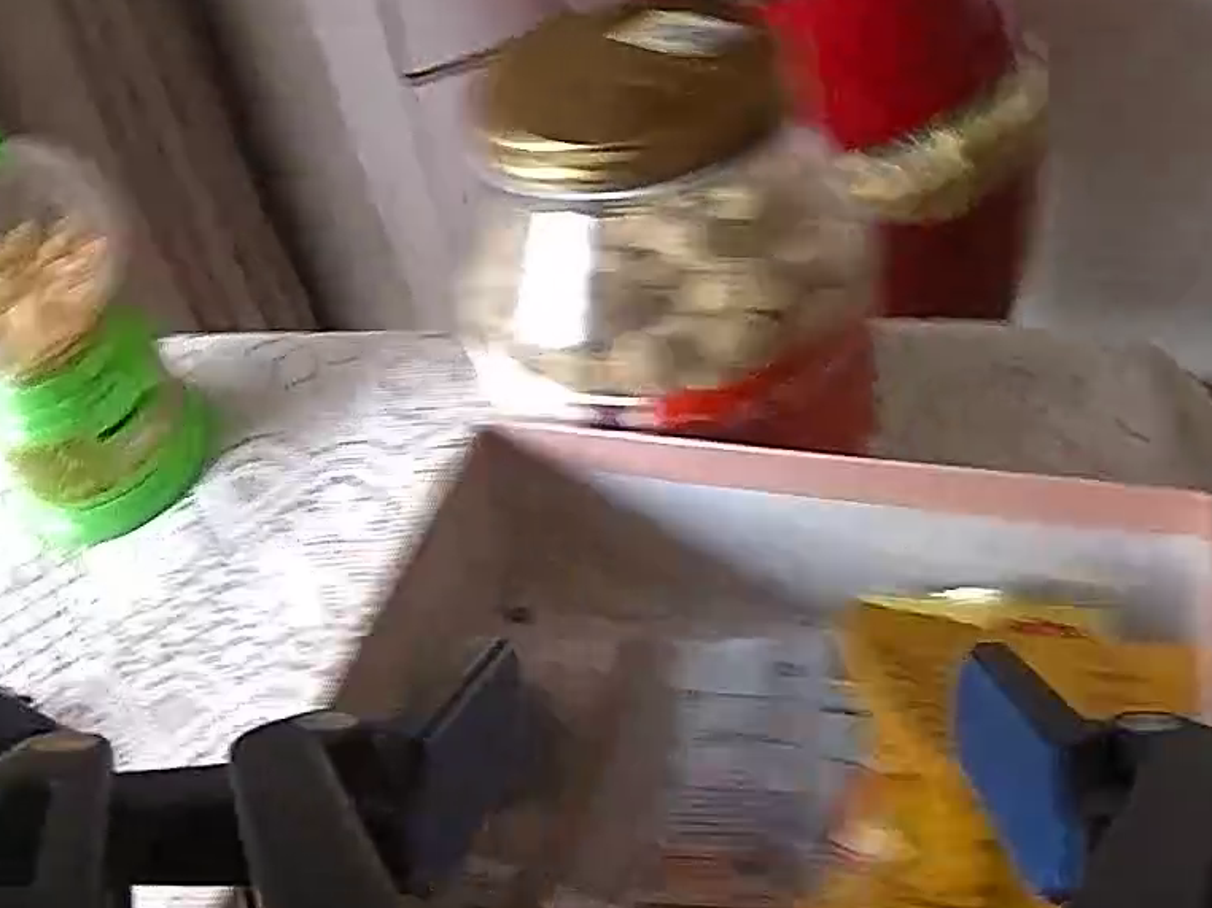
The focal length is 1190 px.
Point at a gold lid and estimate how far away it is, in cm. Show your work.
Position in the image: (651, 91)
Opposite edges: (475, 118), (778, 79)
Size in the image = √((778 − 475)² + (118 − 79)²) = 305 px
Physical size ≈ 7.8 cm
Depth = focal length × physical size / size in the image = 1190 × 7.8 / 305 = 30.4 cm
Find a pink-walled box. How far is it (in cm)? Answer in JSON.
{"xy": [554, 536], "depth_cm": 32.3}
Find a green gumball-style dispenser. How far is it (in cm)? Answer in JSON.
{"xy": [5, 256], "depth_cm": 33.3}
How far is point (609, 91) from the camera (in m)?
0.287
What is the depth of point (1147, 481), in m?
0.346
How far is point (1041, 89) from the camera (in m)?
0.636
